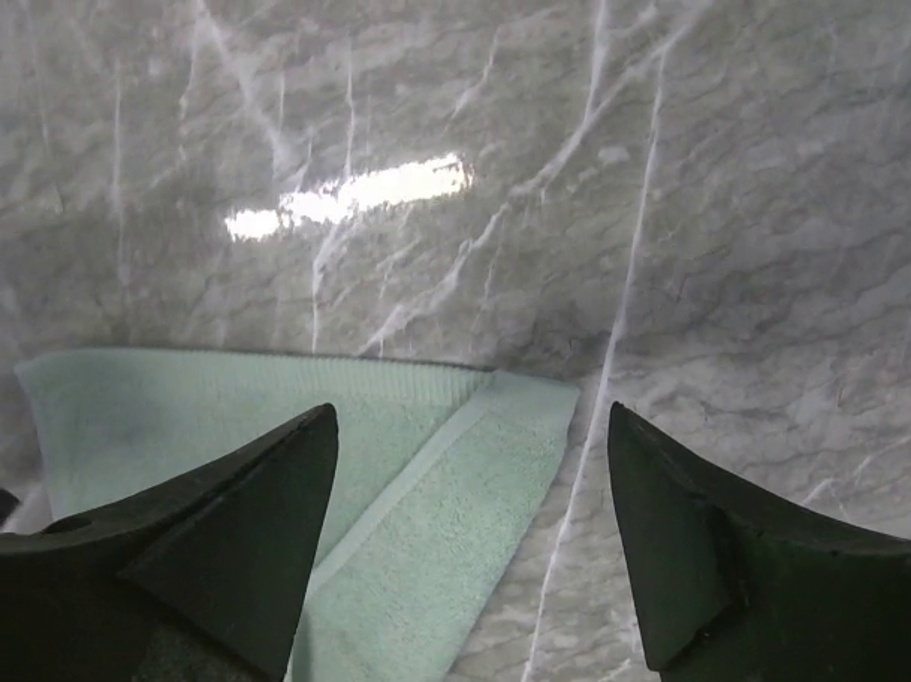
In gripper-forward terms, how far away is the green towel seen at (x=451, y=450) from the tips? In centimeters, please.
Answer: 3.1 cm
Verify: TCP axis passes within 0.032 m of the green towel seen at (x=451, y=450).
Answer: nope
